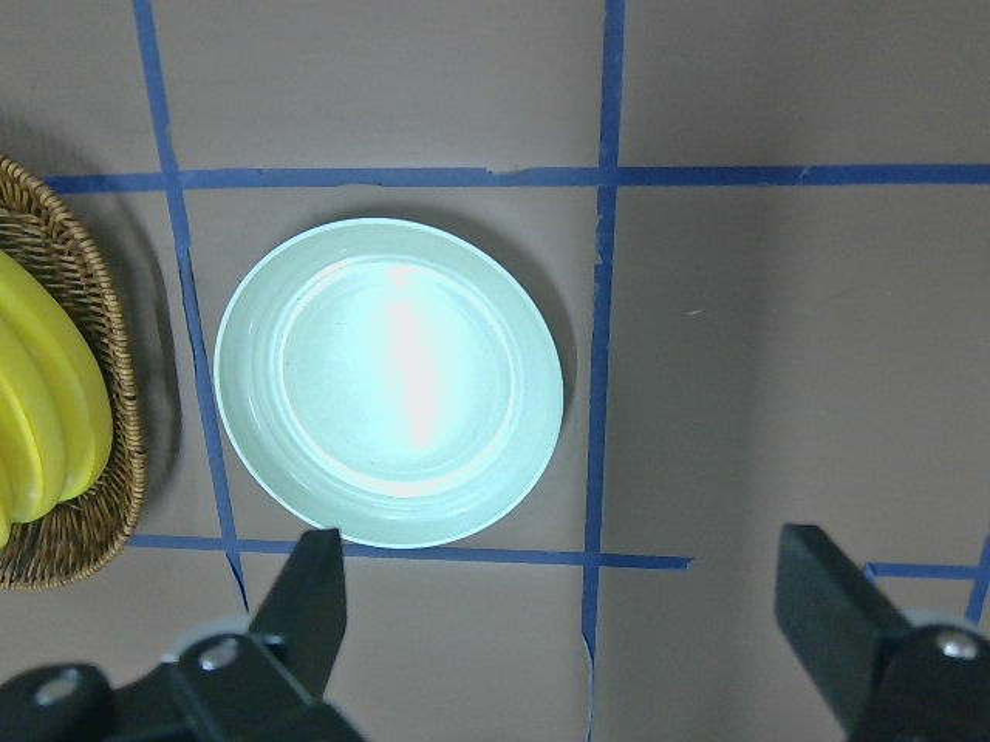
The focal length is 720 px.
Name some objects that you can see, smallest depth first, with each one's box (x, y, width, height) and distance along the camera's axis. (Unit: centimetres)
- yellow banana: [0, 318, 67, 204]; 37.4 cm
- yellow banana: [0, 249, 113, 252]; 39.6 cm
- light green plate: [213, 218, 350, 329]; 42.0 cm
- brown wicker basket: [0, 155, 145, 434]; 45.7 cm

